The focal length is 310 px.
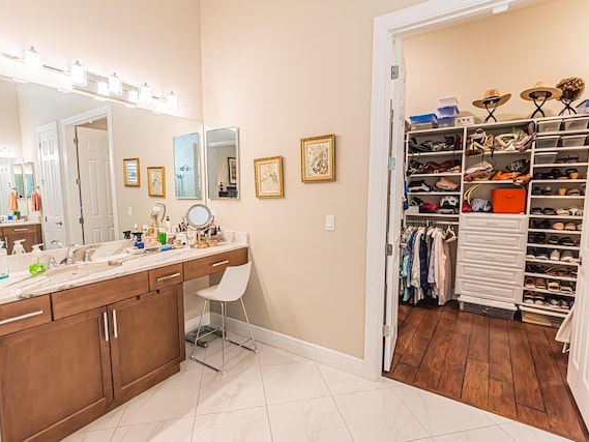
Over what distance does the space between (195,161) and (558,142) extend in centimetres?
364

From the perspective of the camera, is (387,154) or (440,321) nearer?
(387,154)

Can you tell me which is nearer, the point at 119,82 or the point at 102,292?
the point at 102,292

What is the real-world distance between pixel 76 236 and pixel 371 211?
2087mm

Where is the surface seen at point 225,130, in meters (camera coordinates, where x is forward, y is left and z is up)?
(2.83, 0.64, 0.83)

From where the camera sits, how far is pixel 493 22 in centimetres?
363

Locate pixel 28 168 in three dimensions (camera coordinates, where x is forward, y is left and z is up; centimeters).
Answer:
(196, 174, 34)

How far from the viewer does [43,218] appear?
6.65 feet

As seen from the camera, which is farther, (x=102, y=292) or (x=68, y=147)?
(x=68, y=147)

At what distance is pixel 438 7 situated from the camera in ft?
5.82

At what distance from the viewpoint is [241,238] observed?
9.38 ft

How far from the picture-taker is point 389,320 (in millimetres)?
2261

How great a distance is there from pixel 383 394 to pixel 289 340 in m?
0.85

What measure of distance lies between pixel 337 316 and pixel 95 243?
1910mm

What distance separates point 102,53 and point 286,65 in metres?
1.36

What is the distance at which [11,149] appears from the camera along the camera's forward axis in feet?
6.25

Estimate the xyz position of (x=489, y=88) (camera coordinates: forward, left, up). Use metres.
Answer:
(3.68, -2.29, 1.56)

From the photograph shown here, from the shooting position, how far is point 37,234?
1.99 metres

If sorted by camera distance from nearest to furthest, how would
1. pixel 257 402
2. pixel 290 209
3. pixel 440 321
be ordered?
pixel 257 402, pixel 290 209, pixel 440 321

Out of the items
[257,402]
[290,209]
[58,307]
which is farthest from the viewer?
[290,209]

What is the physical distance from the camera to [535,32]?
3.41m

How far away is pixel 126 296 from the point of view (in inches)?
75.2

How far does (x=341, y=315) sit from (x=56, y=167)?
89.8 inches
